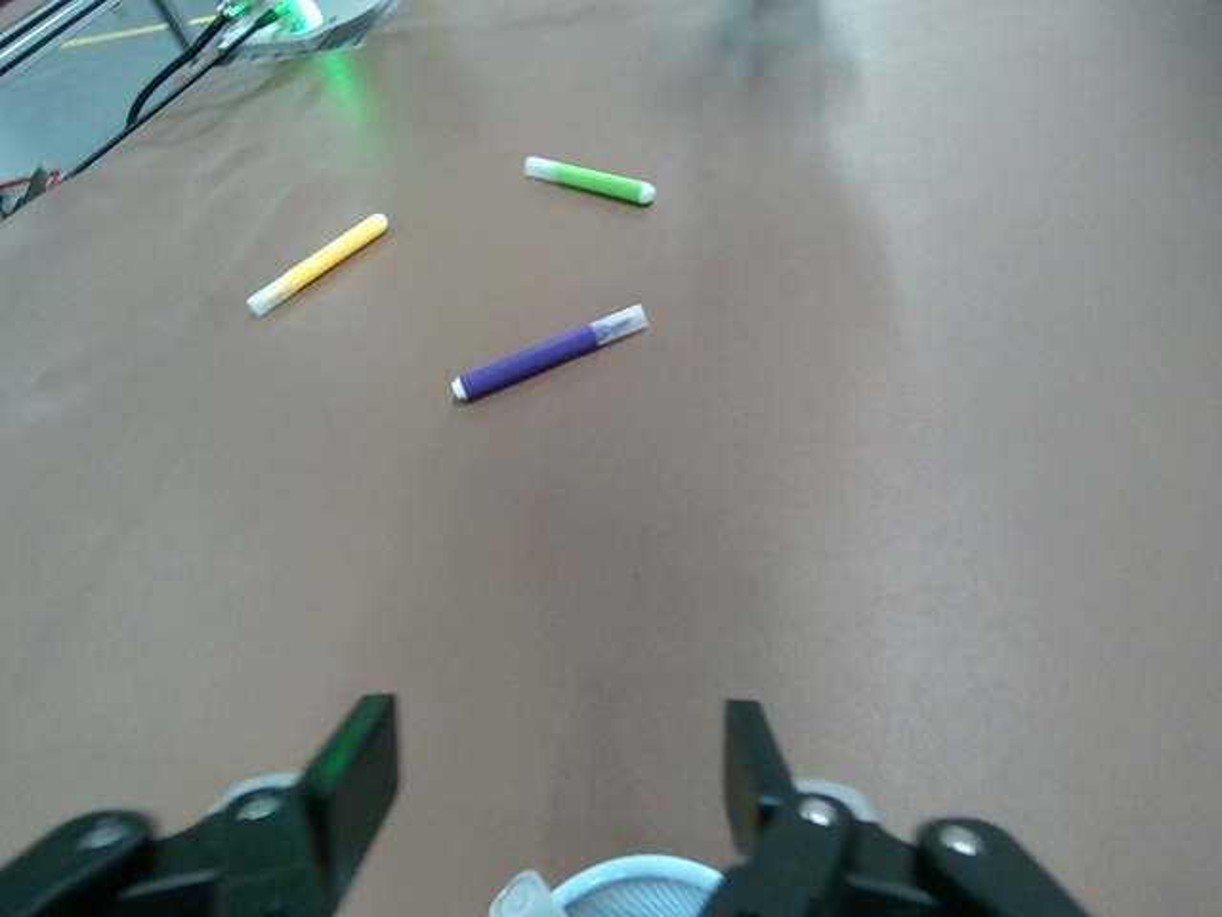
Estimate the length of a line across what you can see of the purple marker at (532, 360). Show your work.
True span ≈ 13.2 cm
Edges: (453, 393), (644, 314)
Span in pixels = √((644 − 453)² + (393 − 314)²) = 207 px
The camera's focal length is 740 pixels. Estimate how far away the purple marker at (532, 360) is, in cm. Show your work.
Depth = focal length × true span / span in pixels = 740 × 13.2 / 207 = 47.2 cm
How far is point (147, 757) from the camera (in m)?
0.36
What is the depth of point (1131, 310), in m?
0.41
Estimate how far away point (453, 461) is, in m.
0.44
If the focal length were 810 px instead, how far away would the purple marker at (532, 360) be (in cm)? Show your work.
Depth = focal length × true span / span in pixels = 810 × 13.2 / 207 = 51.7 cm
